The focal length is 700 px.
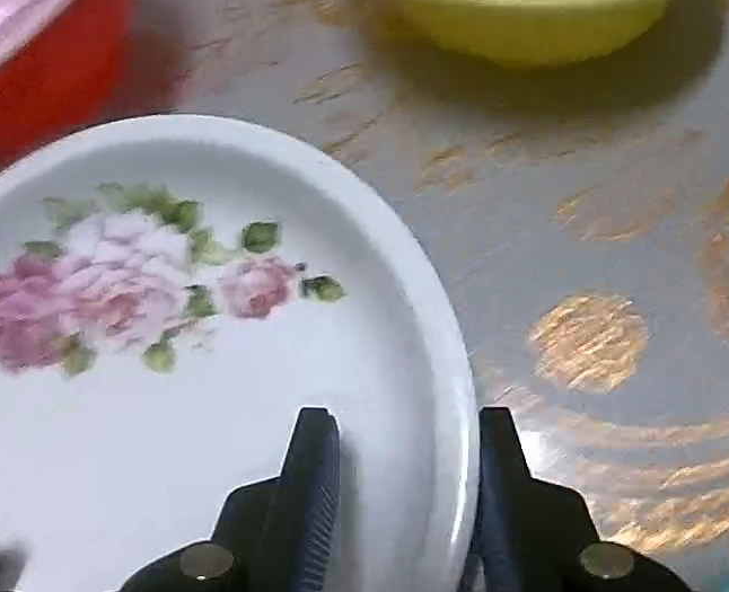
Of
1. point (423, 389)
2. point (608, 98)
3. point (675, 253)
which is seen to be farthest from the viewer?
point (608, 98)

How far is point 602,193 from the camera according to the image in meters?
0.16

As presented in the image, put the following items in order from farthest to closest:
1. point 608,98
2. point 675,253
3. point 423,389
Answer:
1. point 608,98
2. point 675,253
3. point 423,389

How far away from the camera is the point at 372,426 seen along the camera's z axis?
134 millimetres

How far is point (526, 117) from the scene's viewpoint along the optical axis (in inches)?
6.64

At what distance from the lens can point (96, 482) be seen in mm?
145

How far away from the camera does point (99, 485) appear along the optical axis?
0.14 metres

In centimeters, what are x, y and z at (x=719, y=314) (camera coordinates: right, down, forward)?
(7.7, 0.5, 13.8)

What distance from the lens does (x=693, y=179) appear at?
152 mm

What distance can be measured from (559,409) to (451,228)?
4.9cm

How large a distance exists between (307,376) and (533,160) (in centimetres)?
7.5

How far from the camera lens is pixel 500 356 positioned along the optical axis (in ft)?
0.47

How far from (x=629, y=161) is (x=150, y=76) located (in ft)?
0.47

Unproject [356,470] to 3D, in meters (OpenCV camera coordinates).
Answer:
(-0.002, 0.034, 0.132)

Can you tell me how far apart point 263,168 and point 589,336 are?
0.08 meters

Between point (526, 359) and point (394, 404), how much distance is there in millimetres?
31

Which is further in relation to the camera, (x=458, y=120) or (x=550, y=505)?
(x=458, y=120)

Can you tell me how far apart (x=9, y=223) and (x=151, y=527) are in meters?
0.09

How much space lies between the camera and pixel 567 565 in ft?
0.27

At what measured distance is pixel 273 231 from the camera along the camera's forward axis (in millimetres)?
159

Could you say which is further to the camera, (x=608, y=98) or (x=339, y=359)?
(x=608, y=98)

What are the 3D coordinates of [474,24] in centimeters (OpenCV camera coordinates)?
(2.5, -6.2, 14.8)
